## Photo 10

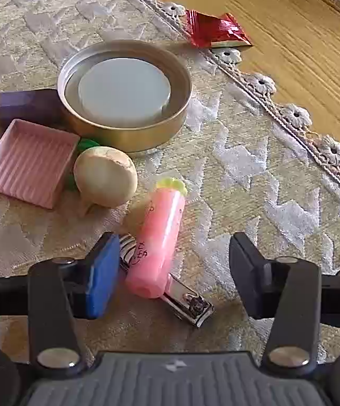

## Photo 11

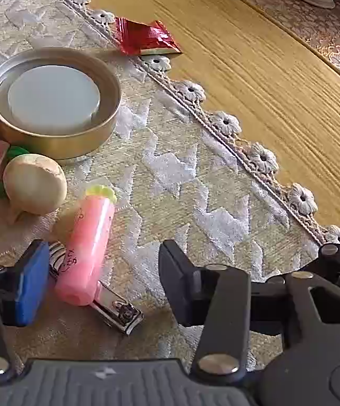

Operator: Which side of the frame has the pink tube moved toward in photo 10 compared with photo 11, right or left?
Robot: right
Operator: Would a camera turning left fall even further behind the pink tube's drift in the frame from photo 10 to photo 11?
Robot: no
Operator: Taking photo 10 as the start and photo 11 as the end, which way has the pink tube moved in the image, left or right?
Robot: left
